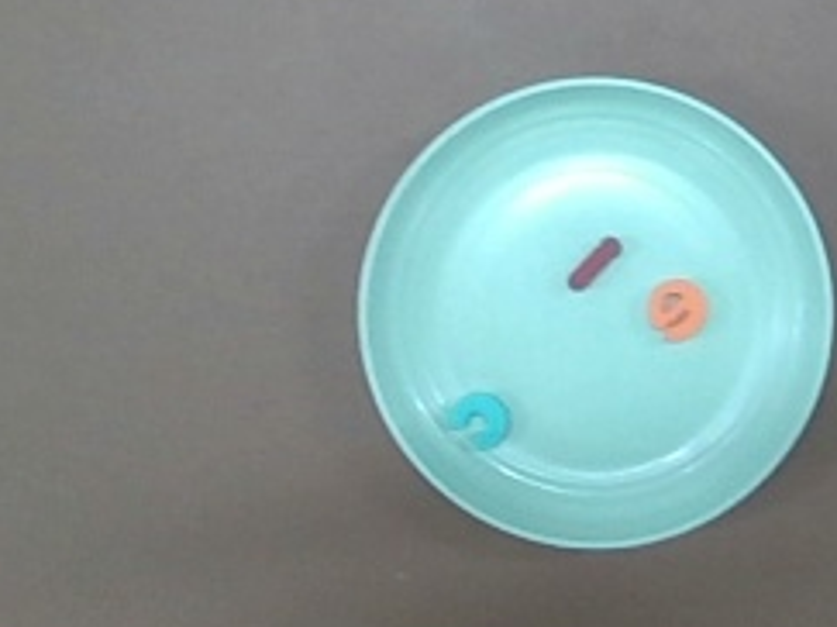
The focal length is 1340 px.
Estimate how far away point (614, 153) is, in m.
0.570
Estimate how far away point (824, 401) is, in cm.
58.5
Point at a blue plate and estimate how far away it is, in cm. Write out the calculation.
Location: (594, 273)
Opposite edges: (359, 313), (831, 313)
Size in the image = 831 − 359 = 472 px
Physical size ≈ 19.8 cm
Depth = focal length × physical size ÷ size in the image = 1340 × 19.8 ÷ 472 = 56.2 cm
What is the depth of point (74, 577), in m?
0.585
